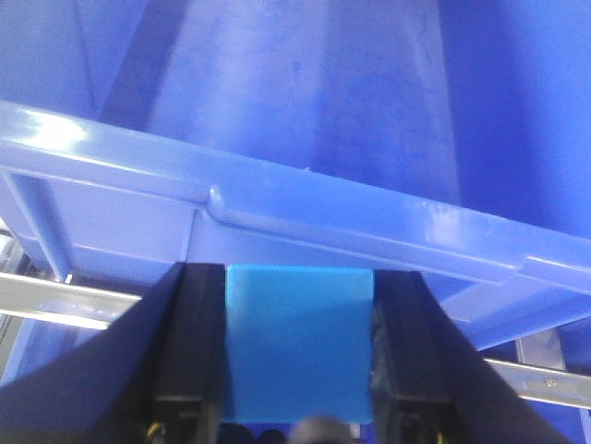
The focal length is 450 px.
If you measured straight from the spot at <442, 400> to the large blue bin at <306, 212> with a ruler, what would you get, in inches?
About 3.8 inches.

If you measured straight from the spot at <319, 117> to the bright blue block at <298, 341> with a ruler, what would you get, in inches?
About 13.2 inches.

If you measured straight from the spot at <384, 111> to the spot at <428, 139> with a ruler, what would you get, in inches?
About 1.9 inches.

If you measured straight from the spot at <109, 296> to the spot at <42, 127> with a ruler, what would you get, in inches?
About 6.3 inches.

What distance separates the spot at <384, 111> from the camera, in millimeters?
It's roughly 444 millimeters from the lens.

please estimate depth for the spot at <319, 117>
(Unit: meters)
Somewhere near 0.417 meters.

